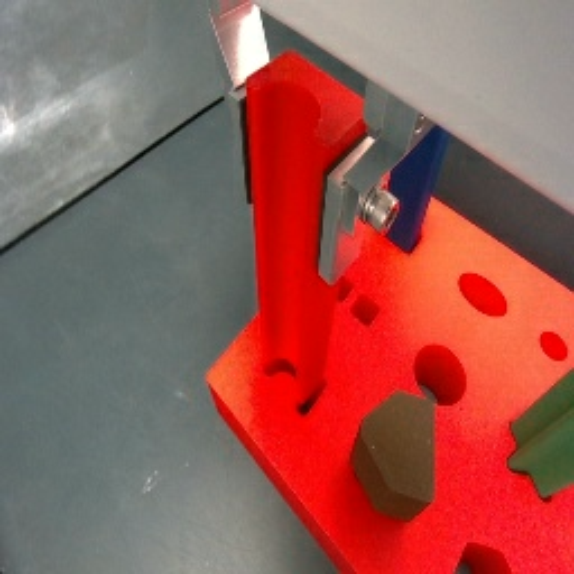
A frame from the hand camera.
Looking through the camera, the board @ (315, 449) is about 9 inches away.
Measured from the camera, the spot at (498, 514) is 8 inches away.
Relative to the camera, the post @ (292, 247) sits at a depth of 7 inches.
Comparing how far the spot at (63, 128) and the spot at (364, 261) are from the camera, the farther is the spot at (63, 128).
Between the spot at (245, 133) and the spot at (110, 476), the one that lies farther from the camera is the spot at (110, 476).
